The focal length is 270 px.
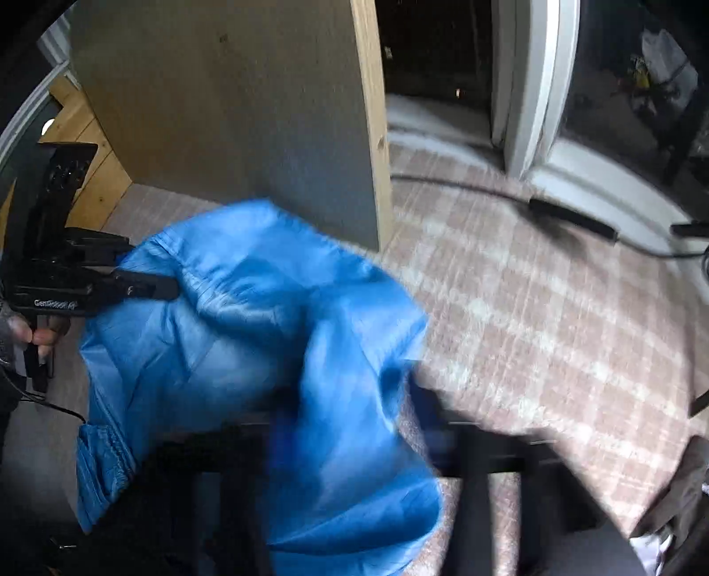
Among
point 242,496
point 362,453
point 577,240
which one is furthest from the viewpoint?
point 577,240

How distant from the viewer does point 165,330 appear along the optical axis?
12.4 centimetres

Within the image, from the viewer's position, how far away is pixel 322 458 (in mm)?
78

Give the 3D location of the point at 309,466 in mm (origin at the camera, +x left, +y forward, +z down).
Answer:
(15, 77, 56)

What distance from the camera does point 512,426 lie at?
10.6 centimetres

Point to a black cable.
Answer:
(571, 217)

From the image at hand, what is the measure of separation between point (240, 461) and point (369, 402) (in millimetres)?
48

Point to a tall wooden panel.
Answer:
(248, 110)

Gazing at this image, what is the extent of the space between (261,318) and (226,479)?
7.5 centimetres

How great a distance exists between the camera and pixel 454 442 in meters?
0.067

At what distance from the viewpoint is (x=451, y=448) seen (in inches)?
2.62

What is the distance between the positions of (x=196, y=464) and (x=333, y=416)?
4.7cm

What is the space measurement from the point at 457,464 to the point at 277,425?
0.056 m

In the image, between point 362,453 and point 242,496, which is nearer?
point 242,496

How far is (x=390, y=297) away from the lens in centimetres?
11.1

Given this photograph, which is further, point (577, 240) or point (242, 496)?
point (577, 240)

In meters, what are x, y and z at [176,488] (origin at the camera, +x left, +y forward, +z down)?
(0.045, 0.044, 0.048)

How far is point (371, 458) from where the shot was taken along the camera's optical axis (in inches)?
3.13

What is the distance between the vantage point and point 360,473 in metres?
0.076

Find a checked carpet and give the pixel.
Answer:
(531,310)
